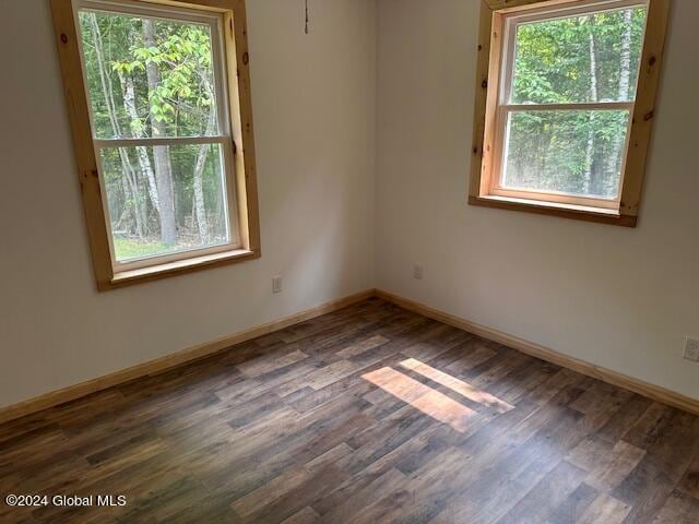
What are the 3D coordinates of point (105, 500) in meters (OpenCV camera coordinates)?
(-0.99, 0.97, 1.91)

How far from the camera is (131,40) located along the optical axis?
99.7 inches

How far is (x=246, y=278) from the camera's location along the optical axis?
3.21 m

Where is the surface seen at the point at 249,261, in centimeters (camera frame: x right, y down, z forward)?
(-68, 0, 319)

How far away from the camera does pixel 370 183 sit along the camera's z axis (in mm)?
3840

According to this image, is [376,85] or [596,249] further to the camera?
[376,85]

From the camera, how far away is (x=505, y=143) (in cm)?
305

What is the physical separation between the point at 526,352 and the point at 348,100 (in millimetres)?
2181

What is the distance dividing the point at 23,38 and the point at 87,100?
13.8 inches

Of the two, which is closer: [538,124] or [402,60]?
[538,124]

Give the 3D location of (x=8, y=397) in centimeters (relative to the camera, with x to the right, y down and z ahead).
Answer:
(-174, 69, 239)

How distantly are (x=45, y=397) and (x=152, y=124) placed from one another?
159cm

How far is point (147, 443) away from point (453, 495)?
142 centimetres

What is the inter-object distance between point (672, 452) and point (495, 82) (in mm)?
2231

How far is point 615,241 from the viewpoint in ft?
8.41

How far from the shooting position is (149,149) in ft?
8.79

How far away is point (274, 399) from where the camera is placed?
8.48ft

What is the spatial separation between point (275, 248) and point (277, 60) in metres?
1.24

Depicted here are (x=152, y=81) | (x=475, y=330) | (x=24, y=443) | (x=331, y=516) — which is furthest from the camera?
(x=475, y=330)

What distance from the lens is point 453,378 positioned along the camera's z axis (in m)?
2.80

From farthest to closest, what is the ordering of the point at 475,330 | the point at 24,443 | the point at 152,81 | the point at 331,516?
1. the point at 475,330
2. the point at 152,81
3. the point at 24,443
4. the point at 331,516

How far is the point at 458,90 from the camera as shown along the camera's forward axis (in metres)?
3.11

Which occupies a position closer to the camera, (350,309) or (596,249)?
(596,249)
